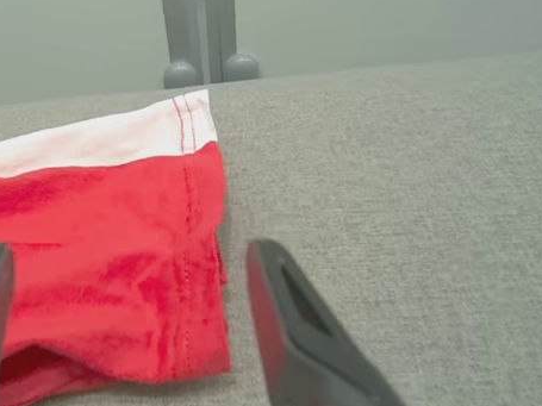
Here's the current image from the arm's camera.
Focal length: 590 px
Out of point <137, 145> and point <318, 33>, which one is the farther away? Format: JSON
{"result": "point <318, 33>"}
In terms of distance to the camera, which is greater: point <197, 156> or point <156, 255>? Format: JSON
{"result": "point <197, 156>"}
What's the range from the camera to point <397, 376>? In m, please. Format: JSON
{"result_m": 0.199}
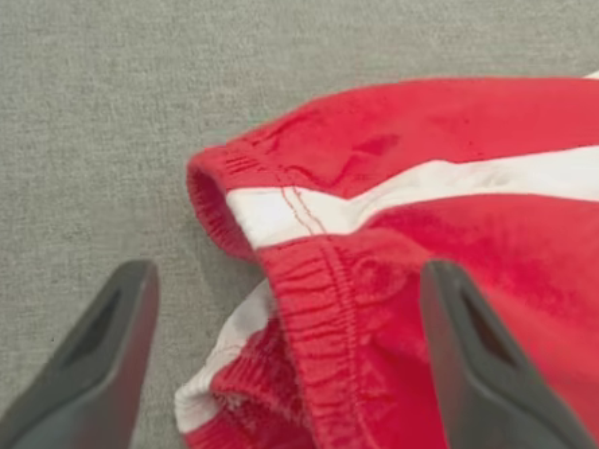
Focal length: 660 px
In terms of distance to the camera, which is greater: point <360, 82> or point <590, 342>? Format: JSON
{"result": "point <360, 82>"}
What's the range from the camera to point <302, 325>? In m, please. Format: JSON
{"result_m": 0.149}
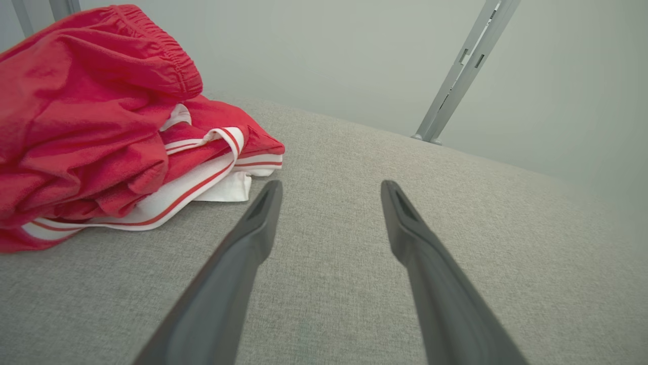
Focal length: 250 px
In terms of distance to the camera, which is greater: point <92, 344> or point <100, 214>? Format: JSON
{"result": "point <100, 214>"}
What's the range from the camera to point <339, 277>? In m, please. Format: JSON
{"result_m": 0.195}
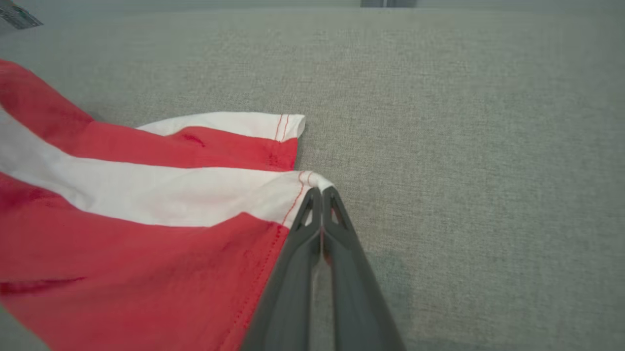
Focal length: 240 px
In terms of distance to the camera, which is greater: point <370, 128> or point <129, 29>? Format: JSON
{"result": "point <129, 29>"}
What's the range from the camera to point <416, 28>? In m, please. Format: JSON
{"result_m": 0.210}
